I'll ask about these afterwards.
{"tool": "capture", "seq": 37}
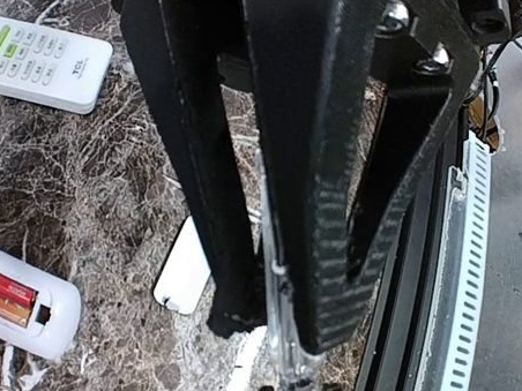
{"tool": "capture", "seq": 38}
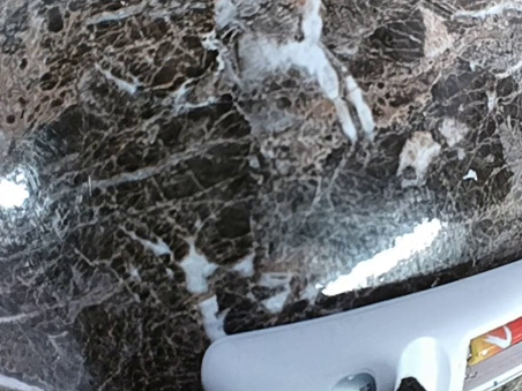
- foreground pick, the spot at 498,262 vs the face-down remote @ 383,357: face-down remote @ 383,357
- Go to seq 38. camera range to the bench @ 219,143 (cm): 9.0
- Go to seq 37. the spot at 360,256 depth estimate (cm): 7.5
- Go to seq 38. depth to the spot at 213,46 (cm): 8.5
